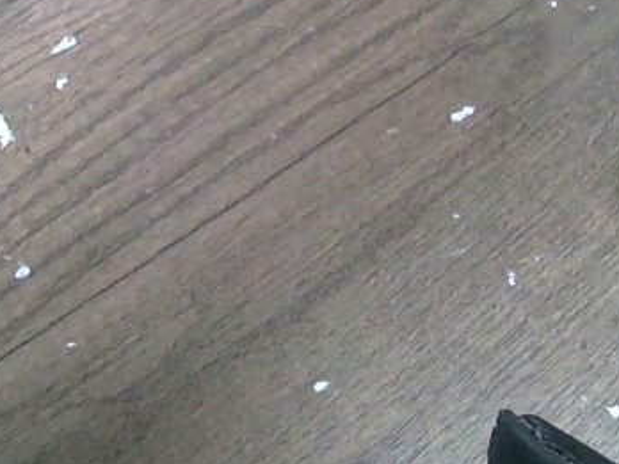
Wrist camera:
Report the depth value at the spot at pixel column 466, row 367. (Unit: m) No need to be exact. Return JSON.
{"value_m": 0.22}

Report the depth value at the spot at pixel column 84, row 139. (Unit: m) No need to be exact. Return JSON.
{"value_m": 0.24}

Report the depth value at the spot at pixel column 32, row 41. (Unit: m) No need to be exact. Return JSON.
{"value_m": 0.25}

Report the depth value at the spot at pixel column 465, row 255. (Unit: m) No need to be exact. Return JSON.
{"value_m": 0.23}

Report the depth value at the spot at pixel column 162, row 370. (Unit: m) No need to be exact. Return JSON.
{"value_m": 0.21}

